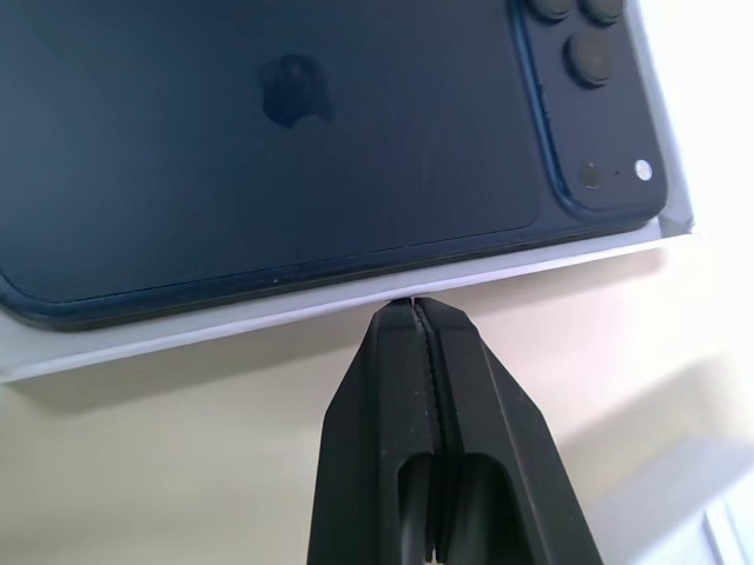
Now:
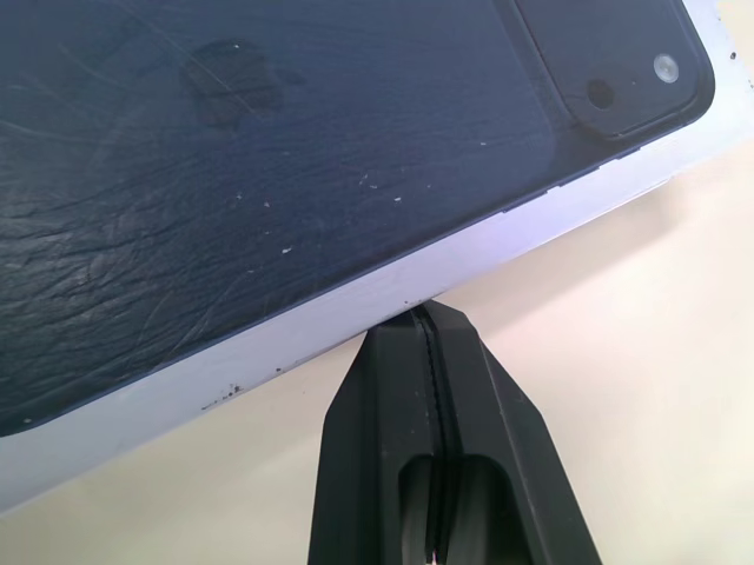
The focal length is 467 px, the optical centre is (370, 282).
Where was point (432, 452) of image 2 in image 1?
on the gripper
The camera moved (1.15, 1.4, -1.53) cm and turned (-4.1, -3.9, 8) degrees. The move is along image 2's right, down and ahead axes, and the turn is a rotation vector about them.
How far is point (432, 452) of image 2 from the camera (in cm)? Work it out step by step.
Match in image 1: it moves with the camera, so can't triangulate
Depth ≈ 5.9 cm
